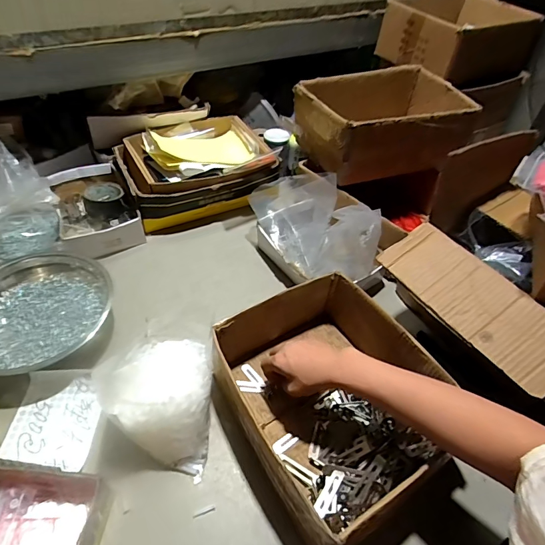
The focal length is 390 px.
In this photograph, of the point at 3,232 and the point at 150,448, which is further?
the point at 3,232

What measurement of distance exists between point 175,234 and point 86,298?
0.821 feet

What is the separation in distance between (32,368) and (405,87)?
1.008m

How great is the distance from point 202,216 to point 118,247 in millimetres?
199

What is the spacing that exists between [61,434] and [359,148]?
727mm

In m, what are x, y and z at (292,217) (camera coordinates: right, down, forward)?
(0.046, -0.125, 0.875)

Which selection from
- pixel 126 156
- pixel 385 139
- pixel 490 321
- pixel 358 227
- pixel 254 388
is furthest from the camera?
pixel 126 156

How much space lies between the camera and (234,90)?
120.3 centimetres

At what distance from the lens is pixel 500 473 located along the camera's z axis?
0.395m

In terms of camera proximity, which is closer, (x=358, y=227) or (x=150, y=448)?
(x=150, y=448)

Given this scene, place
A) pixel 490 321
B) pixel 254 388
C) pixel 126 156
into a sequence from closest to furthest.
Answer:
pixel 490 321 < pixel 254 388 < pixel 126 156

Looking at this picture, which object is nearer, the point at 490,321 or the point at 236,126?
the point at 490,321

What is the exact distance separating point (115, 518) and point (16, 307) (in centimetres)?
41.0

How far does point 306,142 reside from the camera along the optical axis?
0.870m

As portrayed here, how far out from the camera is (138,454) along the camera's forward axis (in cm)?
55.1

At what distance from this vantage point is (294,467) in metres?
0.546

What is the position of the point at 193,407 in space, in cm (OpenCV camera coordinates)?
(-10.9, 18.6, 53.1)

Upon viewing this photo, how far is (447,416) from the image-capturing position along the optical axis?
0.425m

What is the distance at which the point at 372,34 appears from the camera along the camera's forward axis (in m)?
1.054

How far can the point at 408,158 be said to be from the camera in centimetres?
86.9

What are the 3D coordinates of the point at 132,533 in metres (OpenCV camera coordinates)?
(-0.180, 0.334, 0.494)

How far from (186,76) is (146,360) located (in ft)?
2.375

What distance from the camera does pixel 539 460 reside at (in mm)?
342
